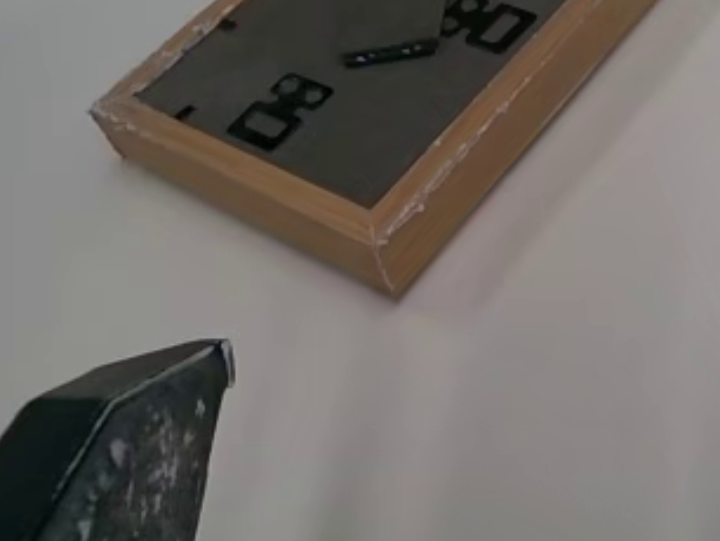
> Is the surface at (295, 252) at a shallower depth than the surface at (474, 351)? Format: JSON
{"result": false}
> Identify whichever of the surface at (189, 52) and the surface at (603, 299) lies farther from the camera. Format: JSON
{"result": "surface at (189, 52)"}
> Any idea how far the surface at (462, 132) is from the surface at (603, 299) in inches? Format: JSON
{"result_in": 2.2}
> Work out how far the surface at (462, 132) is from the camera's viewpoint. Measure in inches. Format: JSON
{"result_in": 9.2}
> Of the surface at (521, 424) and the surface at (495, 27), is the latter farther from the camera? Format: JSON
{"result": true}
